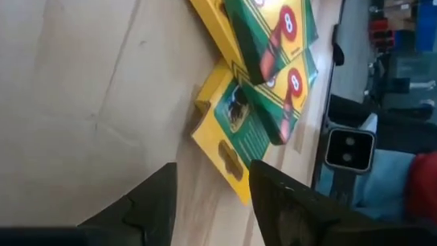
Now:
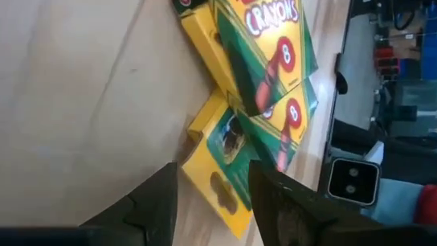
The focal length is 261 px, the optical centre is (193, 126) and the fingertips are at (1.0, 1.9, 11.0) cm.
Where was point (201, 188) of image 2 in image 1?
[210, 155]
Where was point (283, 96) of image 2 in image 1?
[286, 66]
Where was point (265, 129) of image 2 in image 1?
[269, 97]
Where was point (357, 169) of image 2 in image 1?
[353, 138]
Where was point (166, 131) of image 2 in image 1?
[175, 102]
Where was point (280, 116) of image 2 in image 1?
[283, 85]
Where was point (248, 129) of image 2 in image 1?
[252, 98]
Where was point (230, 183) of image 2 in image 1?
[236, 151]
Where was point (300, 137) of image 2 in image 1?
[301, 106]
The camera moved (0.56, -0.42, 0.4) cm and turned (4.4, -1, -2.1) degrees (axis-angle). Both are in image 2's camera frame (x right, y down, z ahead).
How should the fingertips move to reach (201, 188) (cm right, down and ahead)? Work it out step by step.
Same point in image 1: (210, 155)
Lens distortion: small
Without the rotation = (210, 155) rotated by (-4.4, 1, 2.1) degrees = (213, 176)
Parallax in x = 213 - 201 = 12 px
Pixels from centre = 213 - 193 = 20 px
Depth = (focal length * move right - pixels from centre * move ahead) / parallax = (261 * 0.56 - 20 * 0.4) / 12 = (146.16 - 8) / 12 = 138.16 / 12 = 11.5 cm
Right of the camera = (x - centre x) * depth / focal length = (201 - 193) * 11.5 / 261 = 0.4 cm
Down from the camera = (y - centre y) * depth / focal length = (188 - 126) * 11.5 / 261 = 2.7 cm
From the fingertips = (right, down, depth) - fingertips = (0.4, 2.7, 11.5) - (1.0, 1.9, 11.0) = (-0.6, 0.8, 0.5) cm
Between the fingers? yes
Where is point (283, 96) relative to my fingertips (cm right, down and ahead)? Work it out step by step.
Same point in image 1: (286, 66)
Lens distortion: small
Without the rotation = (286, 66) rotated by (-4.4, 1, 2.1) degrees = (292, 90)
Parallax in x = 292 - 283 = 9 px, too small to triangulate
Depth by eye ~ 13.1 cm
Right of the camera = (x - centre x) * depth / focal length = (283 - 193) * 13.1 / 261 = 4.5 cm
Down from the camera = (y - centre y) * depth / focal length = (96 - 126) * 13.1 / 261 = -1.5 cm
From the fingertips = (right, down, depth) - fingertips = (4.5, -1.5, 13.1) - (1.0, 1.9, 11.0) = (3.5, -3.4, 2.1) cm
Between the fingers? no
